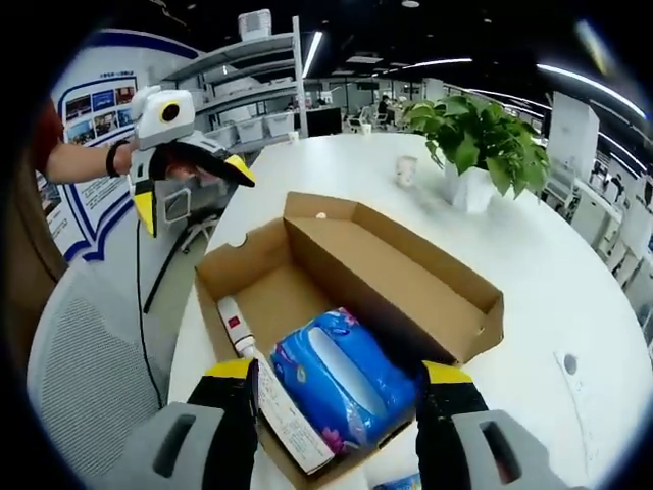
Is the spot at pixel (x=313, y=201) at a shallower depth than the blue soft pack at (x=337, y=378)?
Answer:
no
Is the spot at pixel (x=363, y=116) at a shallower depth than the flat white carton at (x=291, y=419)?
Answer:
no
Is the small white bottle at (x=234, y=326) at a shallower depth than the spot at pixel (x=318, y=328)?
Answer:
no
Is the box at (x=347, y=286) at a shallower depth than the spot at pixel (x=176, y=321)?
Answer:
yes
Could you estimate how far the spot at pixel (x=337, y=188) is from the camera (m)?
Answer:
0.593 m
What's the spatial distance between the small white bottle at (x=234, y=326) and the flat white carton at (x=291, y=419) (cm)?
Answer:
14.7 cm
